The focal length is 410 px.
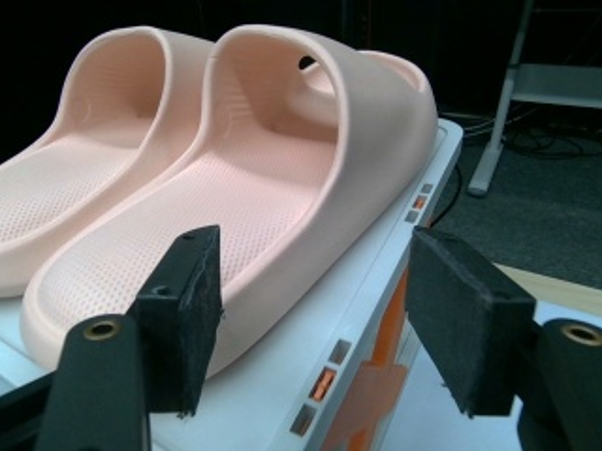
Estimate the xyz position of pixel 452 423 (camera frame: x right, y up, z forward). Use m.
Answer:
(0.106, -0.139, 0.293)

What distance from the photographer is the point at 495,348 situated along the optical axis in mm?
73

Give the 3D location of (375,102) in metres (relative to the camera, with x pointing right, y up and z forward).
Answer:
(0.032, 0.053, 0.180)

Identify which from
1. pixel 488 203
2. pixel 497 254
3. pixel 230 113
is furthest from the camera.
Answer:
pixel 488 203

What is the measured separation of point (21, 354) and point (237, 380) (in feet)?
0.280

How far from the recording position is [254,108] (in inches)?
9.06

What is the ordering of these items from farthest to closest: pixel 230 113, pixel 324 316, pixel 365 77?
pixel 230 113
pixel 365 77
pixel 324 316

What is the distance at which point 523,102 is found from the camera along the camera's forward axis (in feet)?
6.176

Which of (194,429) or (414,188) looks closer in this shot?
(194,429)

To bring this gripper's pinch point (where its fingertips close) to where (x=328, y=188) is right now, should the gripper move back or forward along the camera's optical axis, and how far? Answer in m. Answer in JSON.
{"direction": "forward", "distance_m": 0.047}

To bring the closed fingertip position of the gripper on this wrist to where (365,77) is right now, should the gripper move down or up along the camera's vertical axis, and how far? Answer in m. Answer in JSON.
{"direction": "up", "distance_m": 0.071}

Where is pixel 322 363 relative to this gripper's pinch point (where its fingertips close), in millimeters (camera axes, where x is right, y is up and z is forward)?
(6, -39, 24)

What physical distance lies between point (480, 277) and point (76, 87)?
249 mm

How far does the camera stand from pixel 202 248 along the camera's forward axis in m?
0.085

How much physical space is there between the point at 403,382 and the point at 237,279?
21.4 centimetres

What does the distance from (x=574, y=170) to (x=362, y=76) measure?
1902mm

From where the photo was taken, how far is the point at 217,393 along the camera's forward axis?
132 mm

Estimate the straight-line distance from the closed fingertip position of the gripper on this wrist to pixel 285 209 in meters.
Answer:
0.054

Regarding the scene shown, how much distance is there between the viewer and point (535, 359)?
0.069 metres

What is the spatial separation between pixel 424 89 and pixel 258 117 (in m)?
0.094

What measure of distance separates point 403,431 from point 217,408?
0.208 metres

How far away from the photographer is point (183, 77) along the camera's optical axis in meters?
0.209

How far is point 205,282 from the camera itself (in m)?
0.083

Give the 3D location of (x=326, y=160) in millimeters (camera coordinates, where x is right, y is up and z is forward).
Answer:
(13, 33, 209)

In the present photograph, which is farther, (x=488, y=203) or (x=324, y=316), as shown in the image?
(x=488, y=203)

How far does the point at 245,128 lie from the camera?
8.79 inches

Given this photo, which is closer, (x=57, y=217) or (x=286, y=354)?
(x=286, y=354)
